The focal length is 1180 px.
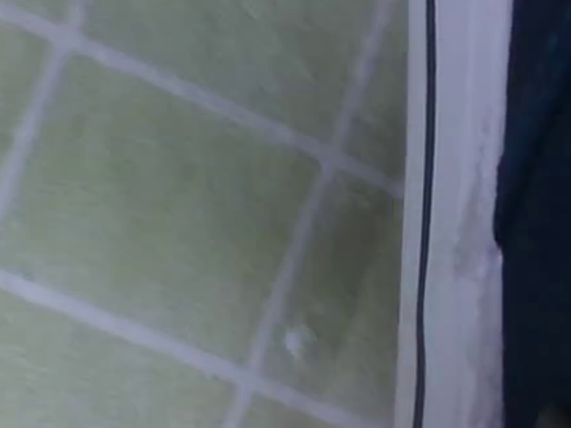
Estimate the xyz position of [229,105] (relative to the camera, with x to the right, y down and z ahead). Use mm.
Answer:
(-10, -20, 210)

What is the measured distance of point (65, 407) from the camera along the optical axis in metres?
0.19

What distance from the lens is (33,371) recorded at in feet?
0.63

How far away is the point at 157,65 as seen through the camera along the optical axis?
8.15 inches

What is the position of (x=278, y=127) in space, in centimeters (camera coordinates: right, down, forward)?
(-0.1, -1.6, 21.3)

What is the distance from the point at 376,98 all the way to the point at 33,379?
0.265 feet

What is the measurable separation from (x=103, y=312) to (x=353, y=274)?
4.6 cm

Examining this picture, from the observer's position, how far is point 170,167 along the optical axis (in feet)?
0.67

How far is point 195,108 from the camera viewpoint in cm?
20.8

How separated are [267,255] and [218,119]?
0.084ft

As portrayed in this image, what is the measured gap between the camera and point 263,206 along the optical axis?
0.21 meters

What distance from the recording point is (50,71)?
0.659ft

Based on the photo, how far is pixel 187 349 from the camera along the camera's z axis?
7.95 inches

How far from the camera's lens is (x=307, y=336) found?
0.21 m

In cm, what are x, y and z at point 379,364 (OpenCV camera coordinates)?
(1.7, 2.7, 21.3)

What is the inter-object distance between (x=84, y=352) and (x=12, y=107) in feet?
0.14
